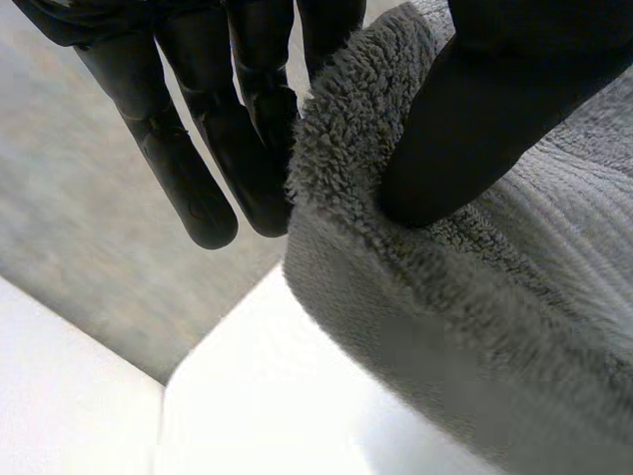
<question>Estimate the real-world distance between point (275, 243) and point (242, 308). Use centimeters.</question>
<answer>12.4 centimeters</answer>
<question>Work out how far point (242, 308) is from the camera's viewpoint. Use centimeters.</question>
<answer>66.1 centimeters</answer>
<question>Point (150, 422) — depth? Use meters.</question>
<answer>0.554 meters</answer>
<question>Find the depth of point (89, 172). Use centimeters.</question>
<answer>57.0 centimeters</answer>
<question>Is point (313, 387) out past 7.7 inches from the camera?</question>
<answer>yep</answer>
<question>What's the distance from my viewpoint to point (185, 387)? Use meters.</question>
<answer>0.597 meters</answer>
